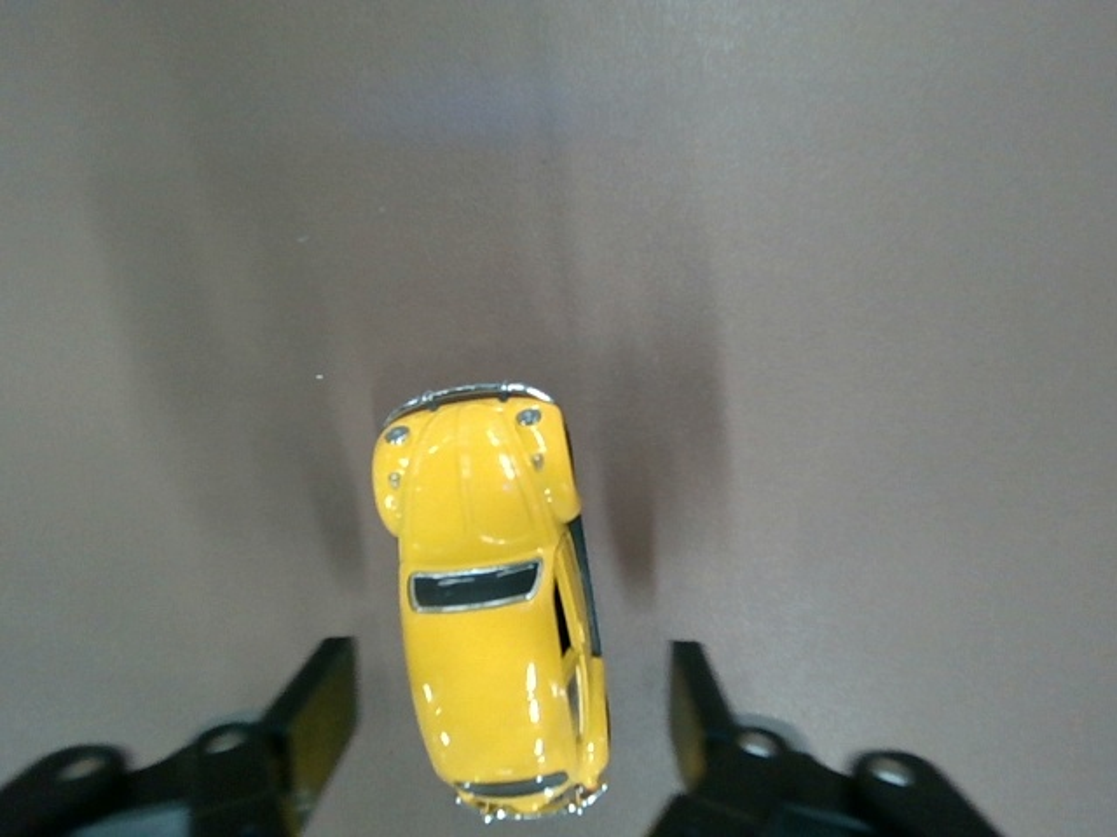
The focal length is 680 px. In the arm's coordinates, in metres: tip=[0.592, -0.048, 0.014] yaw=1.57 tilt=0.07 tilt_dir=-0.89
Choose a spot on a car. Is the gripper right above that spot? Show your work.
Car: pixel (493, 602)
Spot straight below the gripper: (518, 666)
Offset right in the picture ~ -0.003 m
Offset up in the picture ~ 0.025 m
Picture right, in the arm's axes = (cos(yaw), sin(yaw)) = (cos(1.57), sin(1.57)) = (0.001, 1.000)
Picture up, in the arm's axes = (-sin(yaw), cos(yaw)) = (-1.000, 0.001)
Move = offset right * picture right + offset up * picture up = -0.003 * (0.001, 1.000) + 0.025 * (-1.000, 0.001) = (-0.025, -0.003) m
New position = tip + move = (0.592, -0.048) + (-0.025, -0.003) = (0.567, -0.051) m
Length of the move = sqrt((-0.025)**2 + (-0.003)**2) = 0.025 m
Lined up (within 0.02 m)? 0.025 >= 0.02, so no
